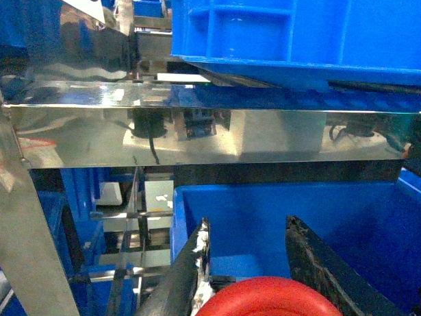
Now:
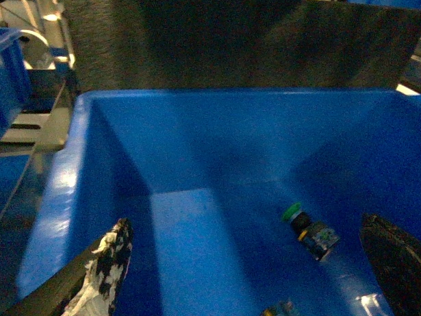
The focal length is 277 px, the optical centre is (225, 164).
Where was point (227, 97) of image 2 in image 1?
[267, 190]
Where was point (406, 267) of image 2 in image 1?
on the gripper
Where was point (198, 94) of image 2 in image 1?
[248, 188]
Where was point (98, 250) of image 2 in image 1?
on the gripper
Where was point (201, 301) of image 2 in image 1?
out of view
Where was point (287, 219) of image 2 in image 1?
hidden
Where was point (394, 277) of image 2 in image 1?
on the gripper
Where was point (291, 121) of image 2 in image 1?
[314, 206]
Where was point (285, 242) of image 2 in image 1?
hidden
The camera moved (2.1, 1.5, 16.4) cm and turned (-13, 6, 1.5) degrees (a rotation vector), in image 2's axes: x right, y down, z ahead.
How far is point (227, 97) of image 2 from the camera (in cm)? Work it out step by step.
Match in image 1: (267, 190)
Lens distortion: small
Without the rotation = (267, 190) rotated by (13, -6, -1.5) degrees = (238, 126)
Parallax in y = 126 − 97 = 29 px
Pixels from centre = 126 − 164 = -38 px
Depth = (focal length × move down − pixels from centre × move ahead) / parallax = (277 × 1.5 − (-38) × 16.4) / 29 = (415.5 − (-623.2)) / 29 = 1038.7 / 29 = 35.8 cm
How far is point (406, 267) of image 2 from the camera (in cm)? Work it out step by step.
Match in image 1: it moves with the camera, so can't triangulate
Estimated depth ≈ 7.9 cm
